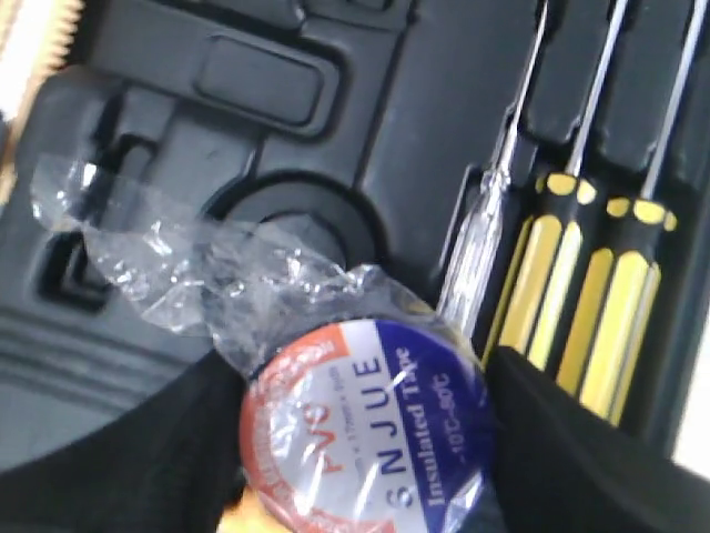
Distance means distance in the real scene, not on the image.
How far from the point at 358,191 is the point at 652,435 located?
113 millimetres

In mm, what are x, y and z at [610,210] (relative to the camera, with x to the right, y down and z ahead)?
(81, -10, 174)

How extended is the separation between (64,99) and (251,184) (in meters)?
0.059

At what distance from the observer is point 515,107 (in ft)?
0.577

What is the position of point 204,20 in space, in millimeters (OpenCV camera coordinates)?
(-47, -71, 175)

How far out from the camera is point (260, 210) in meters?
0.170

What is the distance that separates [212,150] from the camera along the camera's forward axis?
0.167 metres

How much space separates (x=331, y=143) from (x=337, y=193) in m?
0.016

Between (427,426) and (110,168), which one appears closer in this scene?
(427,426)

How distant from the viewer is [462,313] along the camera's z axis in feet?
0.557

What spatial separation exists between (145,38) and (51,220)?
2.49 inches

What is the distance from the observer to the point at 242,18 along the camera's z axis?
17.5 cm

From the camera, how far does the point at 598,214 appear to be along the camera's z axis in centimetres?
17.5

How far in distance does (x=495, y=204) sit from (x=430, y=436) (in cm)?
10.8

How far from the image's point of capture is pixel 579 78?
177 mm

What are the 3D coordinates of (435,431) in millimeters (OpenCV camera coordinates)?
(12, 27, 80)

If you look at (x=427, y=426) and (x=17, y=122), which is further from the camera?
(x=17, y=122)

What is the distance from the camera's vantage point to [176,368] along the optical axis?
0.521 feet

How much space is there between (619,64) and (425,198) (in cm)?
7.6

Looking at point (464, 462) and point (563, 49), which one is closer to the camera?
point (464, 462)

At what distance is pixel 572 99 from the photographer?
0.176 metres
